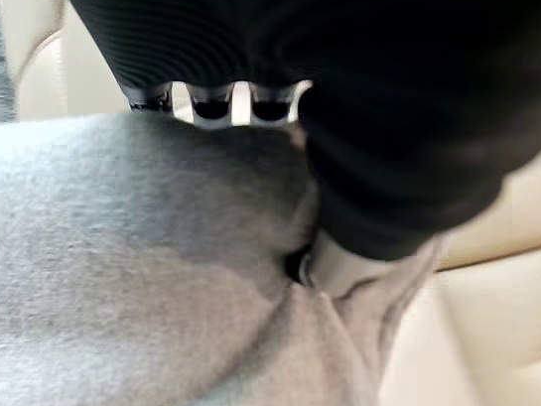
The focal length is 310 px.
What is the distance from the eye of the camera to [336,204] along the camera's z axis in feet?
0.24

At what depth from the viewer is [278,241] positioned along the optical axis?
10.5 cm

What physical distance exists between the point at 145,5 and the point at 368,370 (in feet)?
0.40

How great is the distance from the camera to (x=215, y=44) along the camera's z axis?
0.07m

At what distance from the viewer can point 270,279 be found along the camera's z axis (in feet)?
0.34

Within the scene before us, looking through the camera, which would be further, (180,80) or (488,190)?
(180,80)

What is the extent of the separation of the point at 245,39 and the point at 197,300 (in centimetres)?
6.9

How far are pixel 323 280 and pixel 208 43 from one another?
0.249 feet

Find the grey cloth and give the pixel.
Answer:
[120, 288]

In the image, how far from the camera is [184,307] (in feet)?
0.29

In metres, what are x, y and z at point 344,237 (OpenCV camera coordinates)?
(0.019, 0.009, 0.080)

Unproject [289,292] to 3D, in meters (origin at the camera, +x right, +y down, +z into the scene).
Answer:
(0.007, 0.031, 0.106)

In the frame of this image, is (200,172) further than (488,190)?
Yes

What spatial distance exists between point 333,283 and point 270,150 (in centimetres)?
5.0

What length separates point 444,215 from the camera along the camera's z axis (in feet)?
0.20

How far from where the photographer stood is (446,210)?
62 millimetres

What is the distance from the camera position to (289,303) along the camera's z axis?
10.4cm

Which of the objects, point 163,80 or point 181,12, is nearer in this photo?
point 181,12
